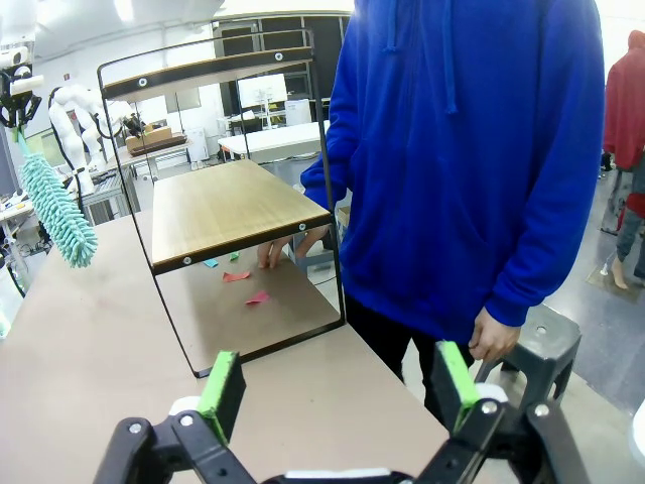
Compared with the spot at pixel (211,461), the blue hoodie near (474,152) is farther from the lens by 0.321 metres.
Looking through the camera, the teal duster near (55,207) is about 0.581 metres away.
The camera sees the shelf near (228,207) at a depth of 0.462 metres.
The camera is separated from the brown table near (91,352) by 0.460 metres.
The camera's distance to the spot at pixel (584,368) is greater than its distance to the spot at pixel (457,55) by 0.828 metres.
Of the spot at pixel (161,143) and the spot at pixel (533,257), the one with the larger depth is the spot at pixel (161,143).
The distance from the camera to the spot at pixel (303,219) is 0.397 metres.
distance from the blue hoodie near (474,152) to the teal duster near (55,207) is roughly 0.740 metres
